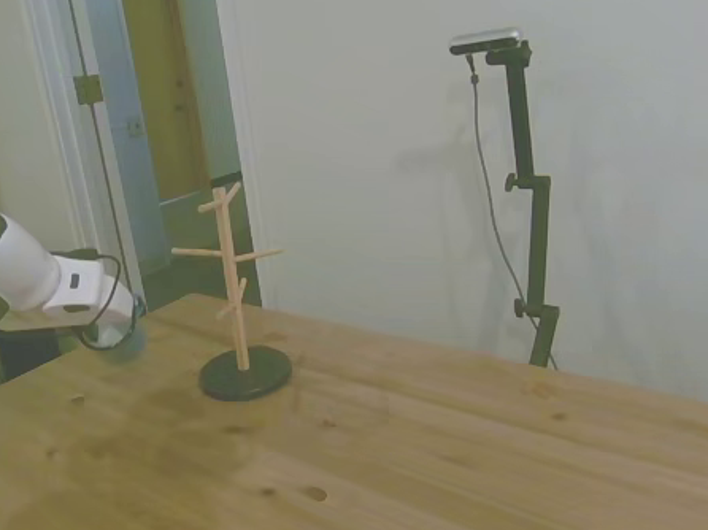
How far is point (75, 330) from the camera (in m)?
0.93
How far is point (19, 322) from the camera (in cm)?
88.0
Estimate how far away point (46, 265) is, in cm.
77.5
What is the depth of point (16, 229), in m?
0.72
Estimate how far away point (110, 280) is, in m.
0.85
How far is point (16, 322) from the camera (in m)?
0.88
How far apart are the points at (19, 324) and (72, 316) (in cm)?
8.3
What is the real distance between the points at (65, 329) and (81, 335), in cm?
3.3
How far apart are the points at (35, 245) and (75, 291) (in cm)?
9.1
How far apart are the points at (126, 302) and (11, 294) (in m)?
0.17
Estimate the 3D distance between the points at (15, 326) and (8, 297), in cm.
16.6
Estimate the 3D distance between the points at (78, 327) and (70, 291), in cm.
13.3
